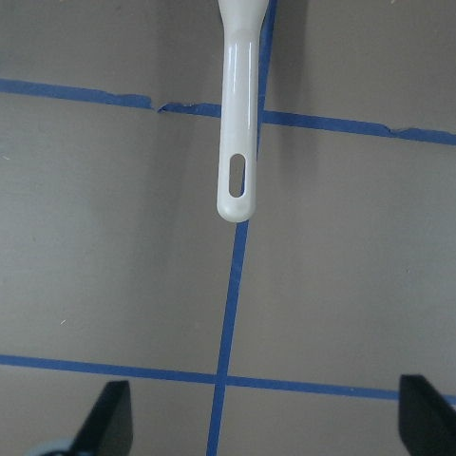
Robot, how far forward along the gripper's pointing direction is the brush handle at pixel 242,16 from your fingertips? Still 14.0 cm.
How far across, left or right, is the brush handle at pixel 242,16 from the jaws? 0.4 cm left.
Teleop question: on the wrist feed, do I drive up or down to aim at the brush handle at pixel 242,16? Up.
